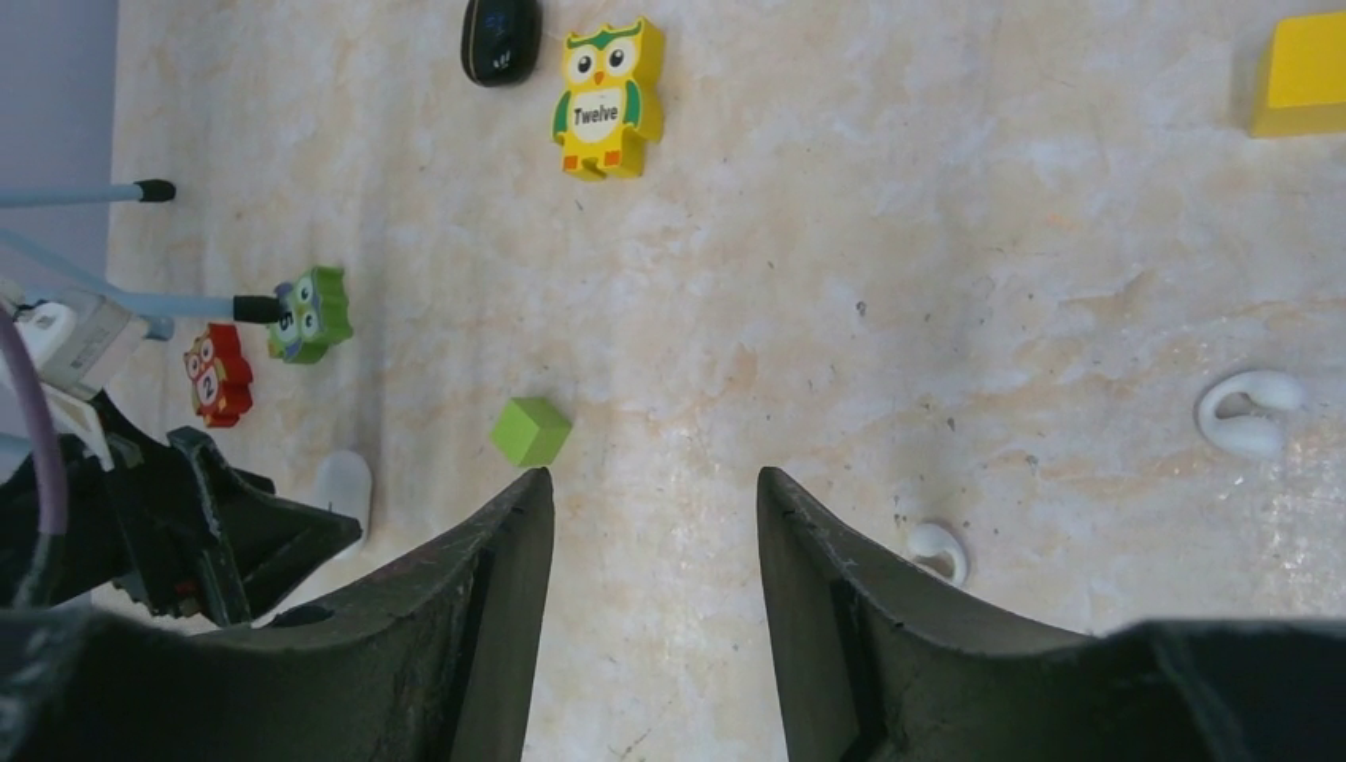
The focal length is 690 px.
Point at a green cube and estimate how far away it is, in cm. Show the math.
Position in the image: (530, 432)
Edges: (505, 407), (554, 457)
Size in pixels = √((554 - 505)² + (457 - 407)²) = 70 px
True size ≈ 3.5 cm
Depth = focal length · true size / size in pixels = 690 · 3.5 / 70 = 34.5 cm
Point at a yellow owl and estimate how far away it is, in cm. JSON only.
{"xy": [610, 115], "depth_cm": 32.0}
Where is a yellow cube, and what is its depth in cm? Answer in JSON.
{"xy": [1302, 75], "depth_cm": 19.0}
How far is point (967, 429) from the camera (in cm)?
25.3
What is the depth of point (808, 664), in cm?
9.6
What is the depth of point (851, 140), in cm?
27.9
